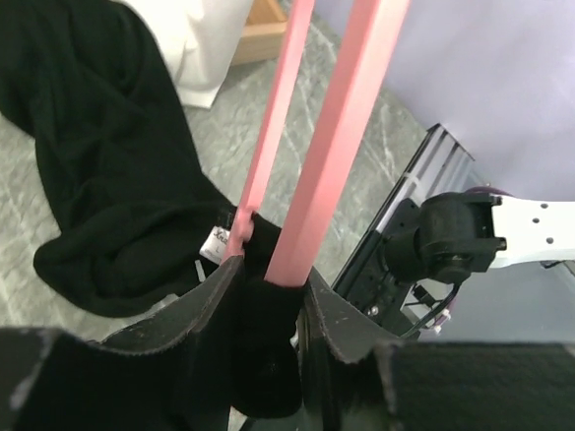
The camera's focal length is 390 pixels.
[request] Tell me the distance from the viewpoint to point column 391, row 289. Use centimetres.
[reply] 47.7 cm.
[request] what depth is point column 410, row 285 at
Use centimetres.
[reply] 49.0 cm.
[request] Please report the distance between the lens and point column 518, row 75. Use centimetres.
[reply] 55.5 cm.
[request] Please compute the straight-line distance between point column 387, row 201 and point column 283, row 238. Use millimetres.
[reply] 455 mm.
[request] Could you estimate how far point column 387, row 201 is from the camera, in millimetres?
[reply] 543 mm.
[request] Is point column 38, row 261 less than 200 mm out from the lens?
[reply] No.
